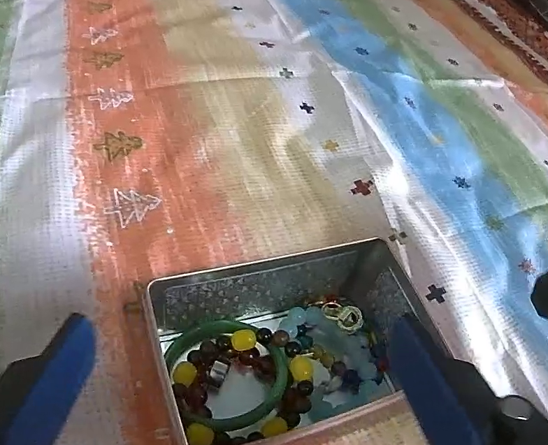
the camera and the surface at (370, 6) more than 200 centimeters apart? nope
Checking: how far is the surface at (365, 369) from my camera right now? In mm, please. 261 millimeters
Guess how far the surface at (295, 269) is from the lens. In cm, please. 23.7 centimeters
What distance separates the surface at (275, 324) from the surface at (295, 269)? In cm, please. 5.1 centimeters
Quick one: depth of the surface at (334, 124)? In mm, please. 421 millimeters
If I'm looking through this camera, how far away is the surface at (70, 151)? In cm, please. 32.2 centimeters
